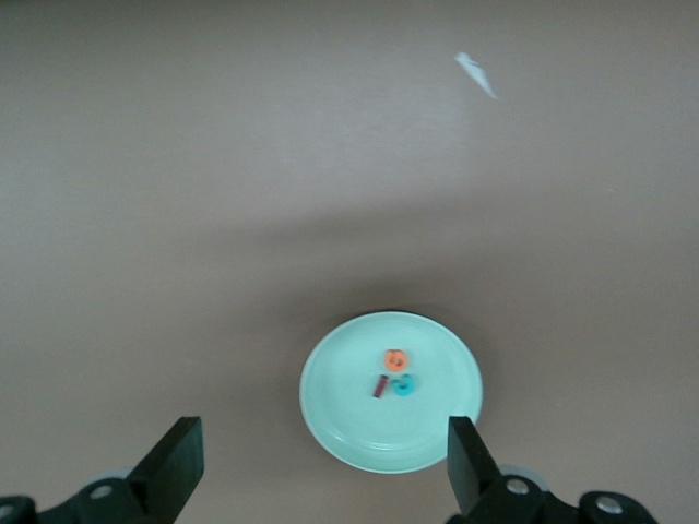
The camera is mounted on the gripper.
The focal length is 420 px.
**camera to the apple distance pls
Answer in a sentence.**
I can't find the apple in this picture.

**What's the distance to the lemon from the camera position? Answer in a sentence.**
No lemon in view, so I can't say.

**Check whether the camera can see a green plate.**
Yep.

